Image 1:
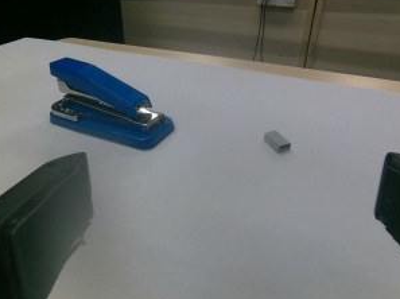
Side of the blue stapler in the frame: left.
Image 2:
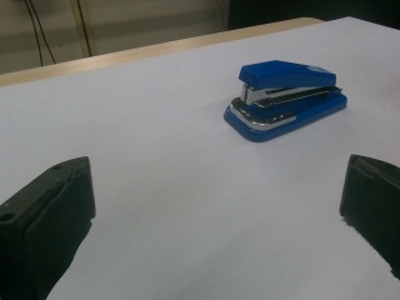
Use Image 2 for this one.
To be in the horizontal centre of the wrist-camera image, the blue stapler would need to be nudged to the left.
